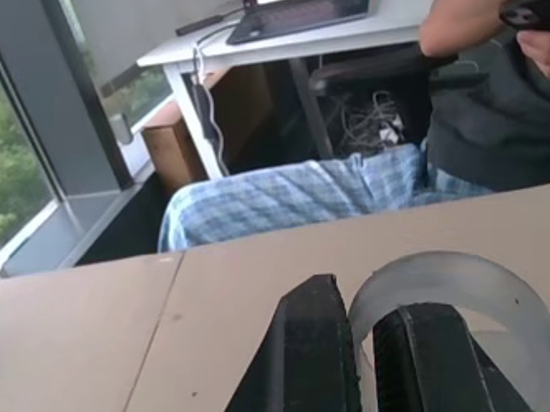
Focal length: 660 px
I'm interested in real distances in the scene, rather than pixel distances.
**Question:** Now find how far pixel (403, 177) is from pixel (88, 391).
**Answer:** 61.1 cm

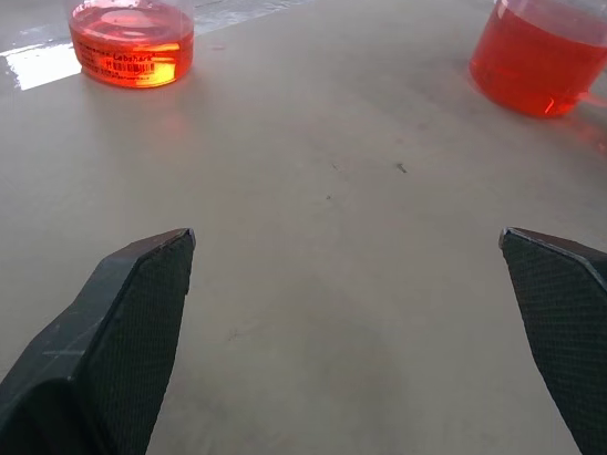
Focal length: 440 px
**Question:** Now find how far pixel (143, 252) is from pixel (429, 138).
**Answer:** 21.4 cm

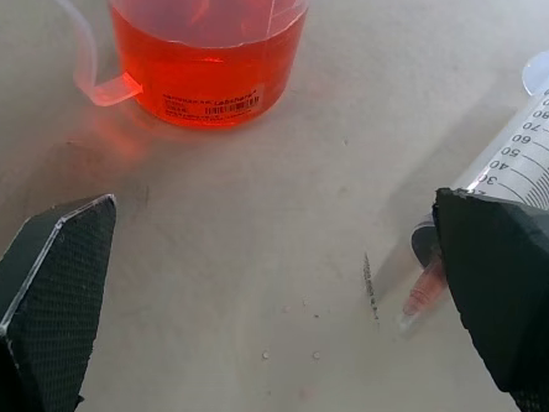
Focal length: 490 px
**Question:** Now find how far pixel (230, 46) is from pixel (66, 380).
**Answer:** 13.5 cm

